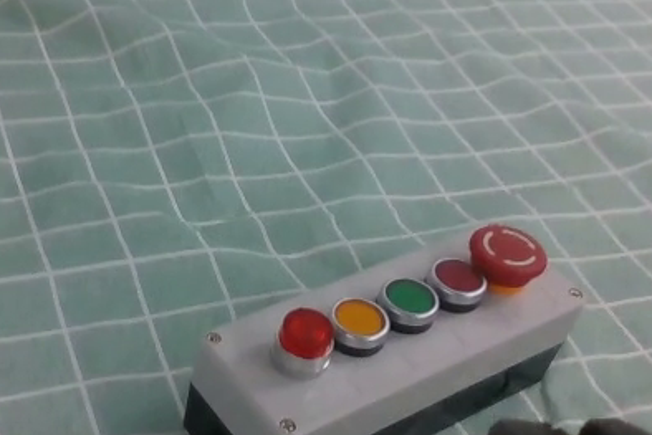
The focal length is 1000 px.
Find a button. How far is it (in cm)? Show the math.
Location: (361, 321)
Opposite edges: (335, 327), (388, 327)
Apparent size = 388 - 335 = 53 px
True size ≈ 2.6 cm
Depth = focal length * true size / apparent size = 1000 * 2.6 / 53 = 49.1 cm
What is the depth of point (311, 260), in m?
0.62
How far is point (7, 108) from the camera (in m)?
0.70
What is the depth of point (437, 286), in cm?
49.9
